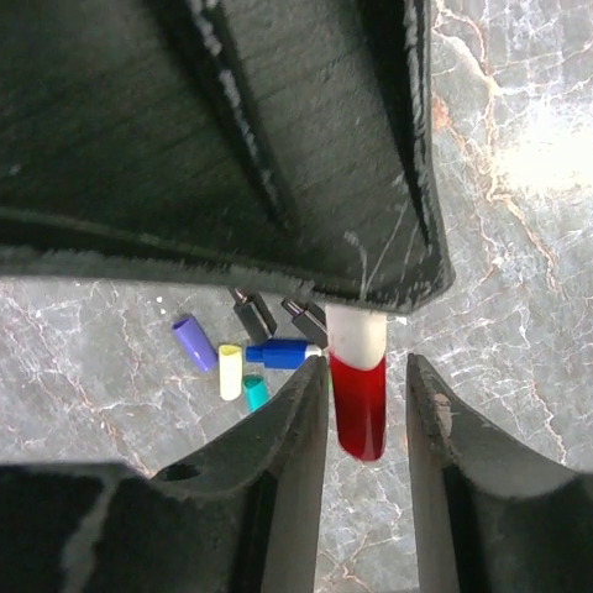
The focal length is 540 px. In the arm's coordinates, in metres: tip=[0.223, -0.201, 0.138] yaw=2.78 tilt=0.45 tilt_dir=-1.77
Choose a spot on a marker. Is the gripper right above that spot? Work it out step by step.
Marker: pixel (355, 326)
Where the gripper would land: (365, 364)
Offset right in the picture ≈ 0.002 m
Offset up in the picture ≈ 0.032 m
Picture right, in the arm's axes = (cos(yaw), sin(yaw)) = (cos(2.78), sin(2.78)) = (-0.935, 0.354)
Picture up, in the arm's axes = (-sin(yaw), cos(yaw)) = (-0.354, -0.935)
Move = offset right * picture right + offset up * picture up = 0.002 * (-0.935, 0.354) + 0.032 * (-0.354, -0.935) = (-0.013, -0.029) m
Target = tip + move = (0.223, -0.201) + (-0.013, -0.029) = (0.210, -0.230) m
Distance to move = sqrt((-0.013)^2 + (-0.029)^2) = 0.032 m
Lined up (within 0.02 m)? 0.032 >= 0.02, so no
